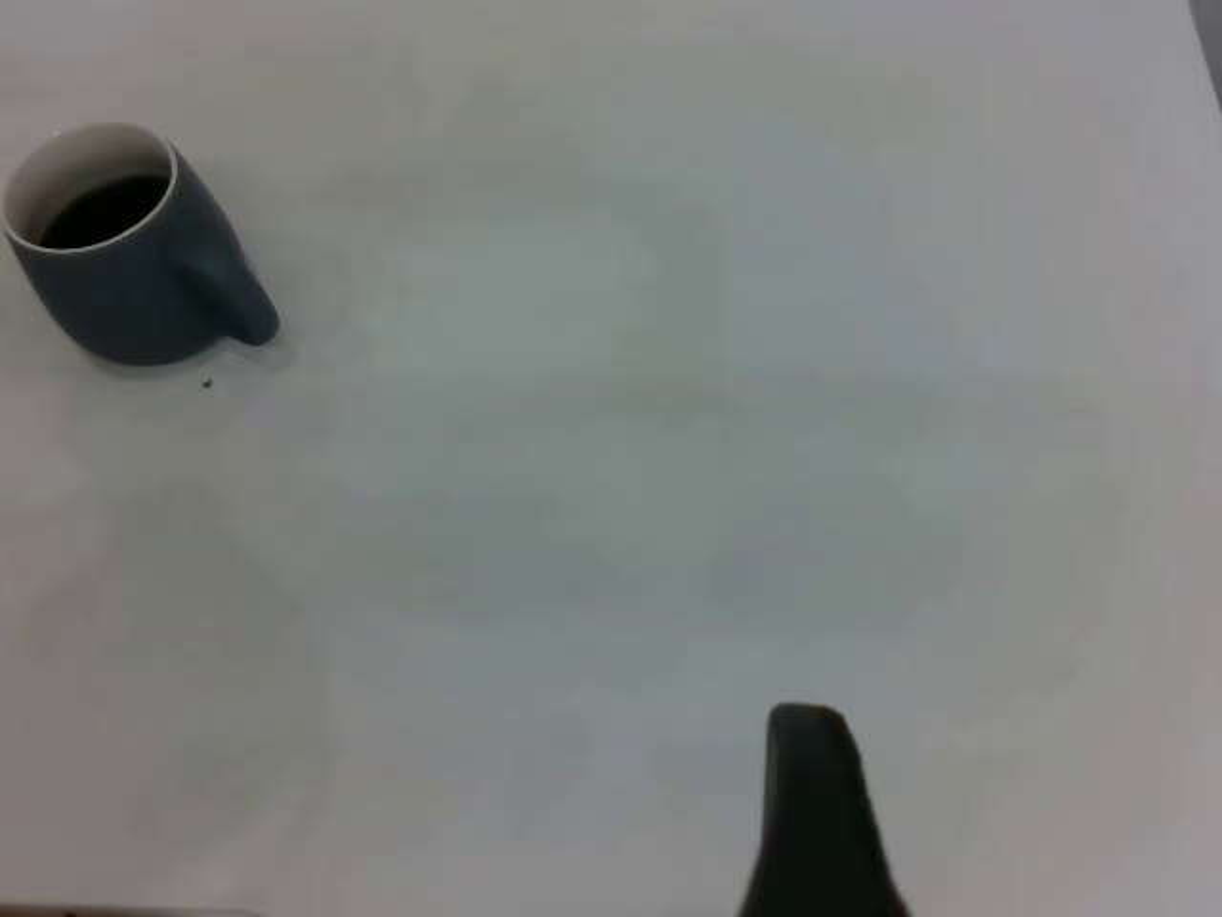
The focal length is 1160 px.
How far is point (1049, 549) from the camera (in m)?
0.465
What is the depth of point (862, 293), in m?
0.527
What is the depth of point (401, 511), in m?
0.481
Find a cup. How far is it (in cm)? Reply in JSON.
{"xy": [119, 287], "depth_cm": 46.8}
